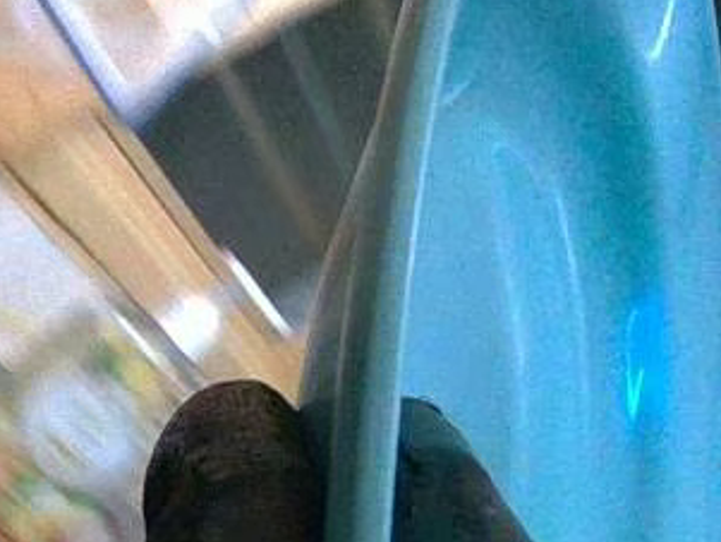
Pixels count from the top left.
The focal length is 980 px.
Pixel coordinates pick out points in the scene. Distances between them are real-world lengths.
Point (x=707, y=440) and point (x=46, y=161) are 40.1 cm apart.
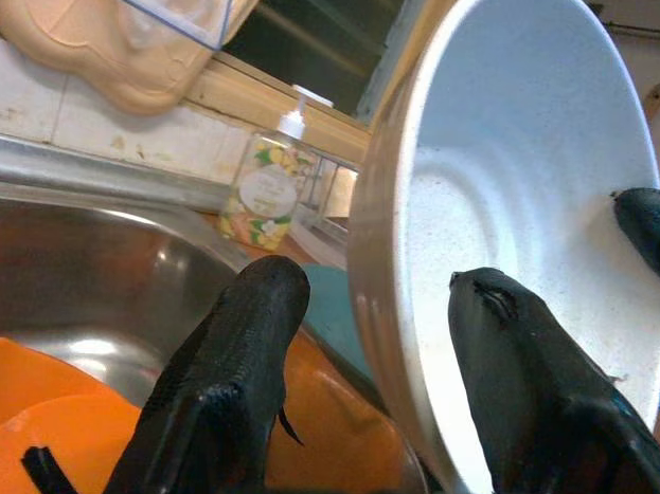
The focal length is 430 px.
Point (x=27, y=129) and point (x=145, y=122) are 11.1 cm apart.
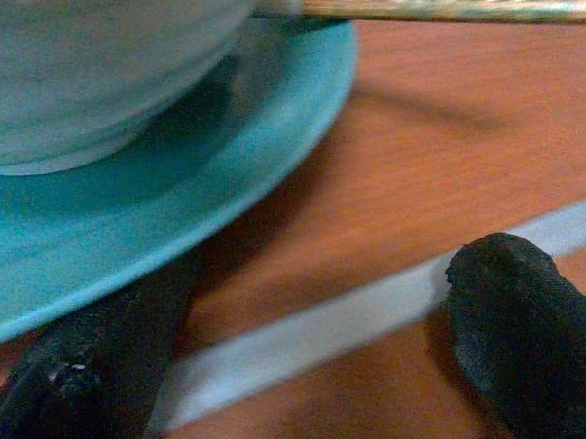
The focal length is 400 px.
Point (x=501, y=318) and point (x=286, y=264) are 5.7 cm apart.
